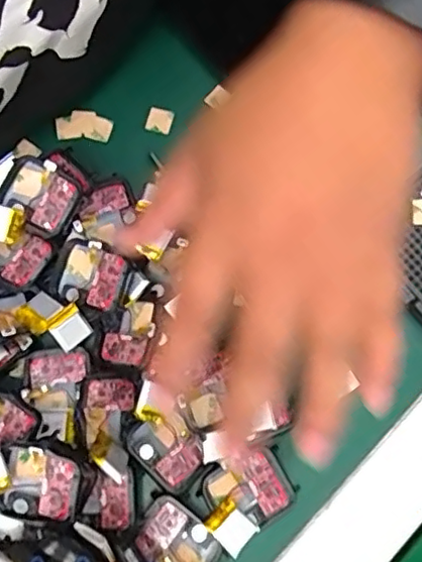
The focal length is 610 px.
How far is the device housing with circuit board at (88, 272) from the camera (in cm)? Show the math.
Edge pixels: (62, 265), (124, 286)
Actual span ≈ 3.6 cm
Span in the image = √((124 - 62)² + (286 - 265)²) = 65 px
Distance = focal length × actual span / span in the image = 610 × 3.6 / 65 = 33.8 cm
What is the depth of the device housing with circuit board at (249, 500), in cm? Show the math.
Edge pixels: (207, 528), (283, 470)
Actual span ≈ 4.9 cm
Span in the image = √((283 - 207)² + (528 - 470)²) = 96 px
Distance = focal length × actual span / span in the image = 610 × 4.9 / 96 = 31.1 cm
